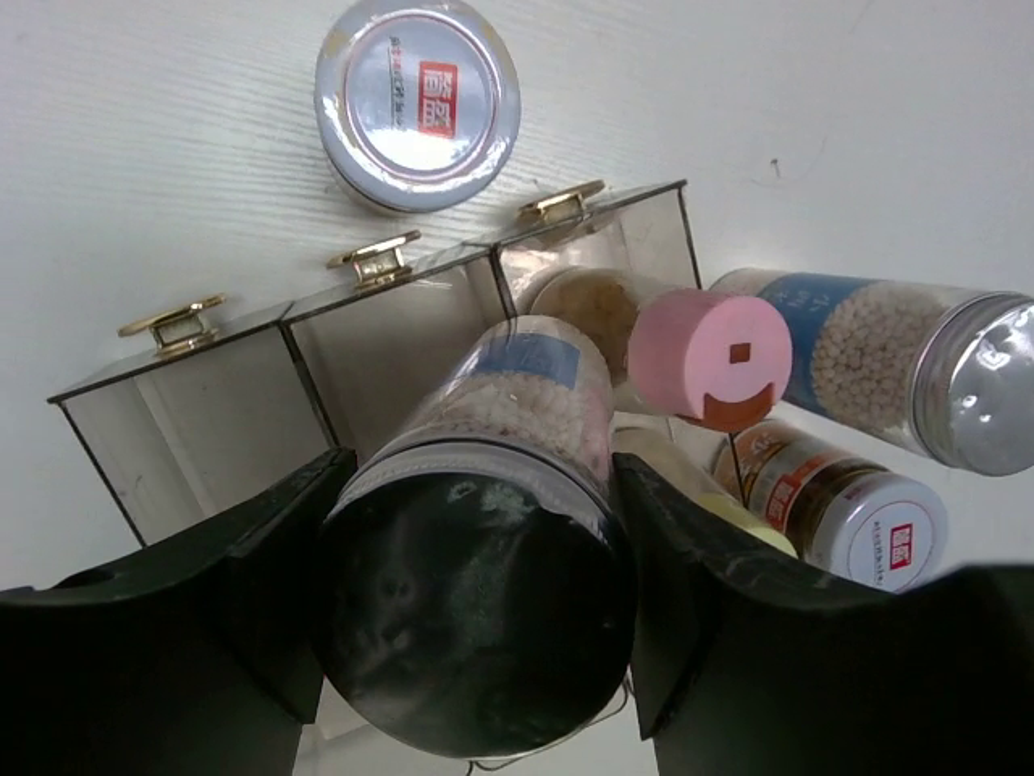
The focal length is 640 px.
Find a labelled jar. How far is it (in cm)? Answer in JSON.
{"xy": [916, 364], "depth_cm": 20.1}
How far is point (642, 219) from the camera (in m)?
0.31
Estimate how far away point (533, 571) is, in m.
0.10
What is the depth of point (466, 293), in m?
0.29
